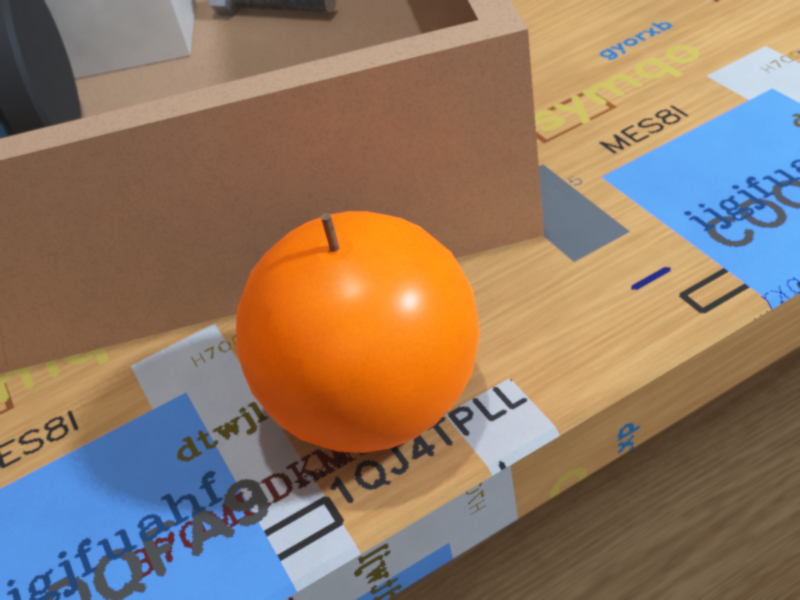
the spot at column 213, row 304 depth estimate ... 310 millimetres
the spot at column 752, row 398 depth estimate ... 1032 millimetres
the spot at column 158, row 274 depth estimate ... 297 millimetres
